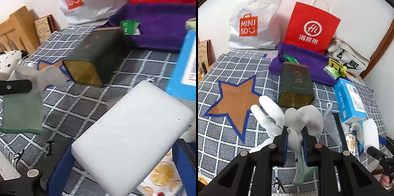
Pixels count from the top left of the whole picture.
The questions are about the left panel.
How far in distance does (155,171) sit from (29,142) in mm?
223

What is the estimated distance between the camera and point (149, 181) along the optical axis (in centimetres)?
16.4

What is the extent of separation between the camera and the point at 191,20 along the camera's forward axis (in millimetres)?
311

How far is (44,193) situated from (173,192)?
0.485ft

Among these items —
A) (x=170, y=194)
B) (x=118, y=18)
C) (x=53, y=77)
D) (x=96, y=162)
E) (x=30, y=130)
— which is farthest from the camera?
(x=118, y=18)

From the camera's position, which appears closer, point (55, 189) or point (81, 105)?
point (55, 189)

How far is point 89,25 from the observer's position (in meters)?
0.54

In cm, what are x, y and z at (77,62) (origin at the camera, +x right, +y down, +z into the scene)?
(-3.8, -6.2, 28.5)

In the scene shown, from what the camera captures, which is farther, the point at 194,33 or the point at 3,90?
the point at 194,33

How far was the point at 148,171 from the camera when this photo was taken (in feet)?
0.30

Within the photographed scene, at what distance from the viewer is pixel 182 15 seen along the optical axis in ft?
1.26

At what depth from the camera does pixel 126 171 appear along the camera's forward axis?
9.3 centimetres

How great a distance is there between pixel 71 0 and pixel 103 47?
0.33 metres

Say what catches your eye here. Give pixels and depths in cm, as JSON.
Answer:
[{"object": "white foam block", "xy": [135, 140], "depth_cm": 10.1}]

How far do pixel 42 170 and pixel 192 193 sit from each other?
7.9cm

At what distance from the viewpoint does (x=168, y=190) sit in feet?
0.49

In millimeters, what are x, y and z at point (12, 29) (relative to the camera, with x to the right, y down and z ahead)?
(-639, -484, 1017)

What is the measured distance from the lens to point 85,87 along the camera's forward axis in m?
0.32
